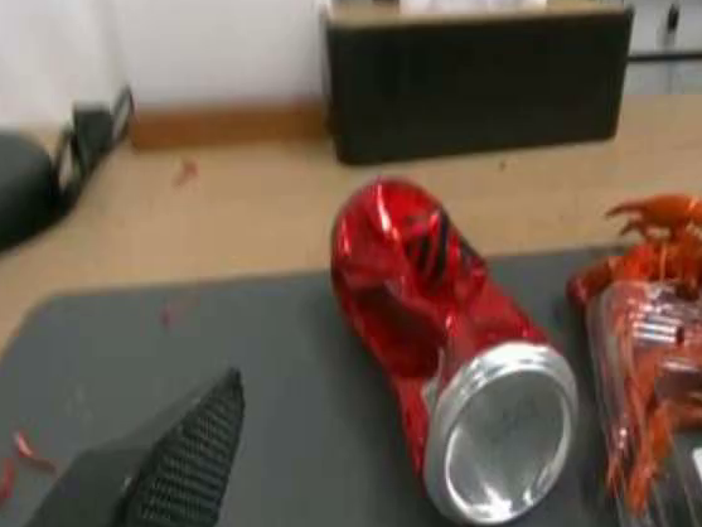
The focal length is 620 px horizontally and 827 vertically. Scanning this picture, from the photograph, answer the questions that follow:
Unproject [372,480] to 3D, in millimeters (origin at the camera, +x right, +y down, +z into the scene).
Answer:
(8, 61, 227)

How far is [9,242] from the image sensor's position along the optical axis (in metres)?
0.40

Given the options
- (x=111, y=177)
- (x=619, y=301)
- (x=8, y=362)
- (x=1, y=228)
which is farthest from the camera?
(x=111, y=177)

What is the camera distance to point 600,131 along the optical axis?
1.556 feet

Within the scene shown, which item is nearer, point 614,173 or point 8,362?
point 8,362

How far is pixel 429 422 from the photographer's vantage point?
0.19 meters

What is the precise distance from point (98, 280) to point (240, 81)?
19.8cm

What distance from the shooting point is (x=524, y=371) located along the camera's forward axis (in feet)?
0.60

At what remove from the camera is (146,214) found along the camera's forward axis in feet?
1.39

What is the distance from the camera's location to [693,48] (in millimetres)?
2577

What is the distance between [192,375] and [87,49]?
329 millimetres

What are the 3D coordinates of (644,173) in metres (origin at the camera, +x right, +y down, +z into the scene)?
(0.214, -0.050, 0.426)

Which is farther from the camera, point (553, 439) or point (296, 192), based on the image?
point (296, 192)

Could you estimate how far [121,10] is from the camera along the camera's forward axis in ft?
1.62

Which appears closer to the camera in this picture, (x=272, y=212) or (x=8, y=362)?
(x=8, y=362)

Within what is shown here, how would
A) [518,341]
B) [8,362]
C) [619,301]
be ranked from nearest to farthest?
[518,341], [619,301], [8,362]

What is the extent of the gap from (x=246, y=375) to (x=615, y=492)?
0.16 m

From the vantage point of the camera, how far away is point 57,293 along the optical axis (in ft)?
1.16

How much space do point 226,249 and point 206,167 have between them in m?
0.12

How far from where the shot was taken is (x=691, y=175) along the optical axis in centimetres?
41.8

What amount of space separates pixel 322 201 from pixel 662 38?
263.3cm

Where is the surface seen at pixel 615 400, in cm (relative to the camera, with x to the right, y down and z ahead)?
(9.7, 3.7, 21.2)

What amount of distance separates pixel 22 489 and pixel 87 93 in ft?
1.17
